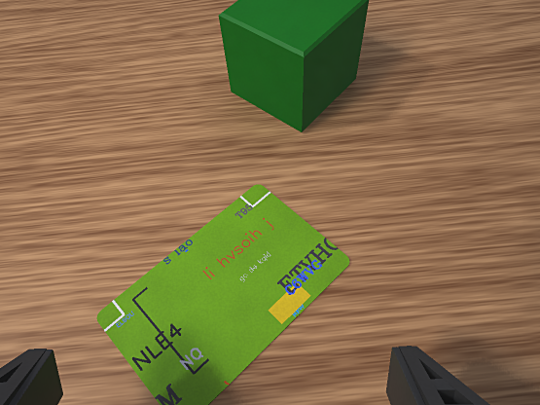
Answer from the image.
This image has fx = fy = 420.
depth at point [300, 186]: 18.6 centimeters
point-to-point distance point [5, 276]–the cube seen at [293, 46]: 14.8 centimeters
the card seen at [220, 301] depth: 15.9 centimeters
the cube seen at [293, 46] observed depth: 16.6 centimeters
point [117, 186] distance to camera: 19.0 centimeters
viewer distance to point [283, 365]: 14.6 centimeters
